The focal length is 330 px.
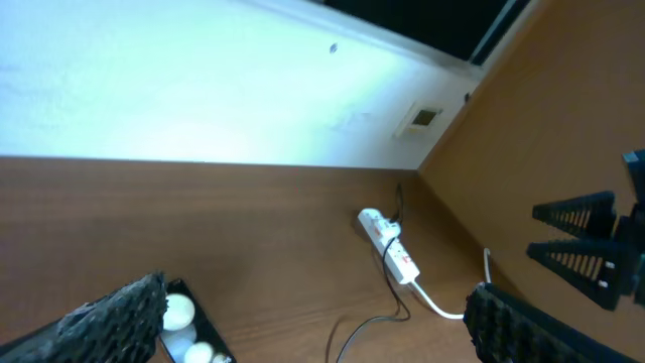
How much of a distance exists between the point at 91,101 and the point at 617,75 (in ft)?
3.580

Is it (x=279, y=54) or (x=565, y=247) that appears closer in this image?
(x=565, y=247)

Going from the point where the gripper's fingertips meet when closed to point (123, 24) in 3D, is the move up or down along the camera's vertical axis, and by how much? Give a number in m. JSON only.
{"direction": "up", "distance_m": 0.277}

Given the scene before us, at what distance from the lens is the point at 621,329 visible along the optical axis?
71.0 cm

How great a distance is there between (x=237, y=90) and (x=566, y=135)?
80.5cm

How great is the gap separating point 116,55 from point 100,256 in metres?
0.321

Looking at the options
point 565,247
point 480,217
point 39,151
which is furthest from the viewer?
point 480,217

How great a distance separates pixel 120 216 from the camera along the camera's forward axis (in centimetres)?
56.3

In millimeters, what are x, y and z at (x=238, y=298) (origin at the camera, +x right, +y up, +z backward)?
(-142, -195, -545)

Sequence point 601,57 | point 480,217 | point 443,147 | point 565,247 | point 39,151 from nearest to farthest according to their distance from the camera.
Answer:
point 565,247
point 39,151
point 601,57
point 480,217
point 443,147

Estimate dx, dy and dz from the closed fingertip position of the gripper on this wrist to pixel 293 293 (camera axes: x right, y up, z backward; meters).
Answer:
(-0.053, -0.171, -0.504)

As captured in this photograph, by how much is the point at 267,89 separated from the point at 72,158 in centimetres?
39.4

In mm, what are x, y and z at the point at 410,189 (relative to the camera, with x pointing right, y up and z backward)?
(290, -23, -1089)

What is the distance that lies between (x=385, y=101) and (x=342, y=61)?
0.663 ft

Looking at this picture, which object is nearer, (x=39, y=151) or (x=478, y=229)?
(x=39, y=151)

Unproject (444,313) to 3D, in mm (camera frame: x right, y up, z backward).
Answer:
(269, -290, -721)

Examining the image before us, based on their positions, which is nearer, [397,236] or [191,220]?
[191,220]

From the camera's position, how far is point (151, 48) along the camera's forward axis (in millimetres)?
543

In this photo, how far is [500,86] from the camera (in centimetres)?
96.9

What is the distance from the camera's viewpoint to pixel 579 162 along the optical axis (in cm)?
78.6

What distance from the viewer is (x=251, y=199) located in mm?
732

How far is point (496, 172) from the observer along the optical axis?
965mm

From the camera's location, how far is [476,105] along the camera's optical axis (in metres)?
1.032

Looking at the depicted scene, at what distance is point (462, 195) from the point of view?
1060 mm

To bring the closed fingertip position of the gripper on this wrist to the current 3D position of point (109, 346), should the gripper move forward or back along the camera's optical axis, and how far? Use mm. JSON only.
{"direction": "back", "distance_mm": 23}

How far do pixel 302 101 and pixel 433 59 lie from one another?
14.91 inches

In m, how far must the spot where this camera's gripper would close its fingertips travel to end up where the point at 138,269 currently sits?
0.515
